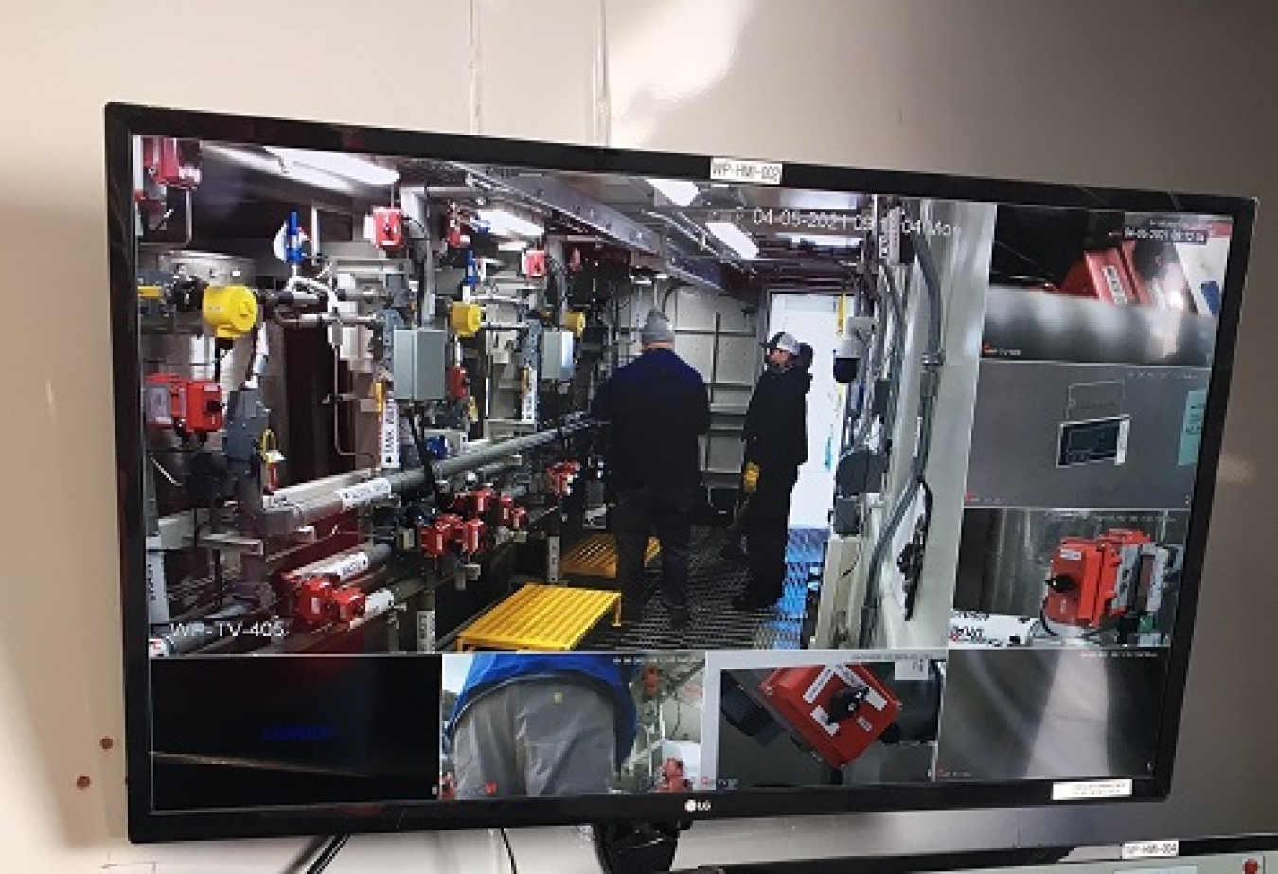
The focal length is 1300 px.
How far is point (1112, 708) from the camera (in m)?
1.21
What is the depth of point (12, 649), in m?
1.16
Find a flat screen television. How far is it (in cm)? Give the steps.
Pixel: (643, 481)
Endpoints: (121, 472), (1211, 489)
Span in the image = sqrt((1211 - 121)**2 + (489 - 472)**2) = 1090 px
True span ~ 93.0 cm
Depth = focal length * true span / span in the image = 1300 * 93.0 / 1090 = 110.9 cm
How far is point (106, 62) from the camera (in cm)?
112.6
